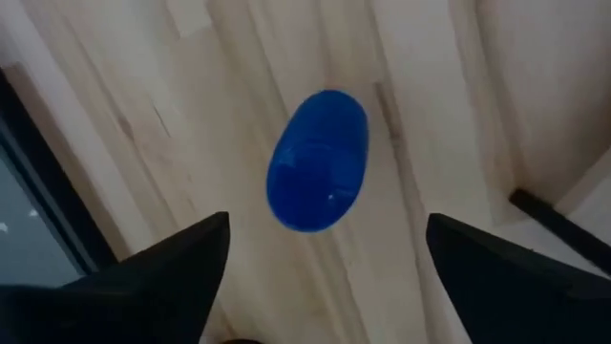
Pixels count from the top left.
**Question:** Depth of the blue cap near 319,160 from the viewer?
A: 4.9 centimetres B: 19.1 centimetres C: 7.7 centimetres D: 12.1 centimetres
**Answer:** D

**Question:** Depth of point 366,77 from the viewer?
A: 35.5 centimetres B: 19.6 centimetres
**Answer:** B

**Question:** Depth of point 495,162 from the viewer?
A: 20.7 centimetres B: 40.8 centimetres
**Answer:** A

